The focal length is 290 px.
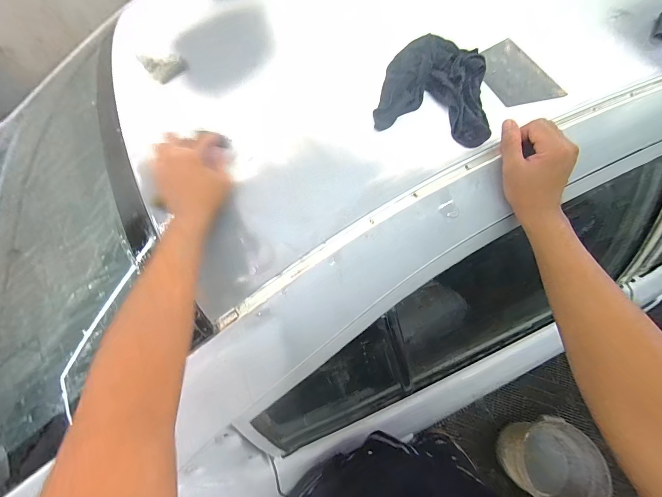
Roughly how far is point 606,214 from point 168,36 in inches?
39.58

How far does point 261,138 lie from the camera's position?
0.461 metres

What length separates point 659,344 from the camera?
25.7 centimetres

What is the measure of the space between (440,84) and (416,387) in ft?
1.829

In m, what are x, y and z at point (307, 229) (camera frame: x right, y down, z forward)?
(-0.033, -0.027, 0.412)

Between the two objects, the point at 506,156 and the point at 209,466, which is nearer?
the point at 506,156

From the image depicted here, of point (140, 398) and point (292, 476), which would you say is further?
point (292, 476)

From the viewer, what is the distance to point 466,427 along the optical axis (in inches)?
54.72

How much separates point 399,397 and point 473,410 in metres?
1.088

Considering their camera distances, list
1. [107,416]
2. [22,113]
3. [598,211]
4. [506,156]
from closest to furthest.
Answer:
[107,416] < [506,156] < [598,211] < [22,113]

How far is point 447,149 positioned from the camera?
1.368 feet

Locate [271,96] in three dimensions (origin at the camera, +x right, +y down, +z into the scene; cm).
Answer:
(-10.0, -25.7, 48.9)

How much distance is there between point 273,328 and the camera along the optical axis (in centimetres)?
39.5

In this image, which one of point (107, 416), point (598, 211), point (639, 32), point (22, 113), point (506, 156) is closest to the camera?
point (107, 416)

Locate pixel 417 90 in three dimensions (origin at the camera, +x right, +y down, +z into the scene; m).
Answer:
(0.129, -0.235, 0.431)

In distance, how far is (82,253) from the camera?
510mm

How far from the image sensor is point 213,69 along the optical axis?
0.551 m

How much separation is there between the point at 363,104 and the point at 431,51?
5.28 inches

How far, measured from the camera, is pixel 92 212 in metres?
0.528

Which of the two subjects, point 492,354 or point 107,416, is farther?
point 492,354

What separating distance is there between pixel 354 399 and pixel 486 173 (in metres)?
0.440

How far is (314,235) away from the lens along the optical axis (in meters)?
0.408

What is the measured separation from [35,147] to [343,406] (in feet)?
4.233
